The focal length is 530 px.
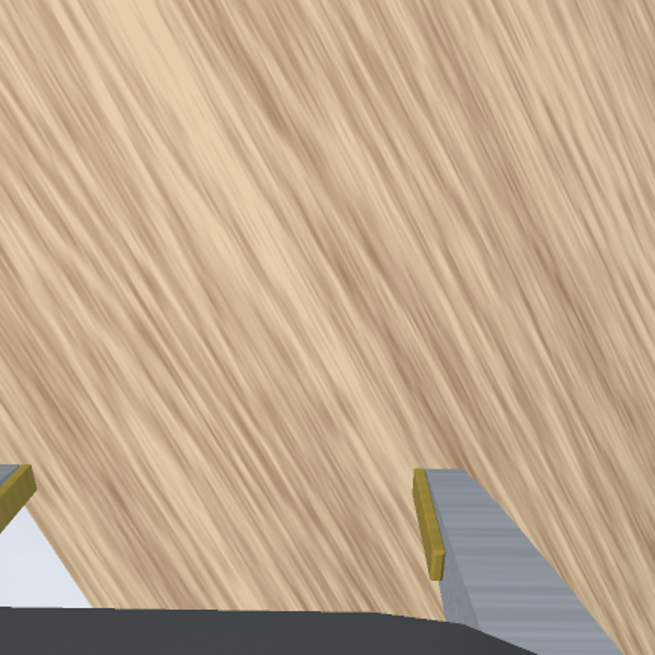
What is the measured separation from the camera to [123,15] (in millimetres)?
102

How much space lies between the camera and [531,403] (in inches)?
4.50

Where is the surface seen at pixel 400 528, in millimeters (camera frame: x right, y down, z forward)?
(16, 44, 113)

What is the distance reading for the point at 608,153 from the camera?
11.3 cm

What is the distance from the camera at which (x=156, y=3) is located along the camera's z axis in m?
0.102

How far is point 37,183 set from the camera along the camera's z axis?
0.102 m

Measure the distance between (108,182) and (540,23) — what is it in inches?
3.61

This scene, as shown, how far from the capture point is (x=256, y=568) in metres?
0.110

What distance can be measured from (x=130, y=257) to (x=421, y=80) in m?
0.067

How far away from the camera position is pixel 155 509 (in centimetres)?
10.8

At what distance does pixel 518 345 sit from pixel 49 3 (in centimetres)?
11.2

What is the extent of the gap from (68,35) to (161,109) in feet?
0.068

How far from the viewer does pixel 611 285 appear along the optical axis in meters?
0.115

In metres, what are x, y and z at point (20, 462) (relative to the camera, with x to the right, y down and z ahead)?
(-0.061, 0.027, 0.104)

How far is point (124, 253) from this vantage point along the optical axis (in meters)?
0.104

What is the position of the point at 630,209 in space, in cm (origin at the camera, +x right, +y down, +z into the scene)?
(6.4, -2.5, 11.4)

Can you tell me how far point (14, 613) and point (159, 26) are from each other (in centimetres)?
10.1
